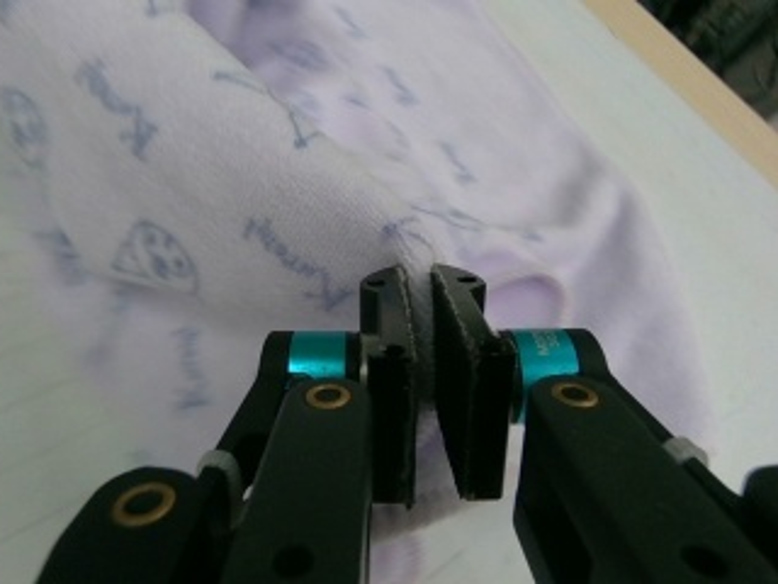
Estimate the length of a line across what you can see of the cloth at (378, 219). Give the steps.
Physical size ≈ 27.3 cm
Edges: (31, 236), (641, 207)
Size in pixels = √((641 − 31)² + (236 − 207)²) = 611 px
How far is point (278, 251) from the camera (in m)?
0.14
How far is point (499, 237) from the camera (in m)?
0.23
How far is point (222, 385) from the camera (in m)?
0.19
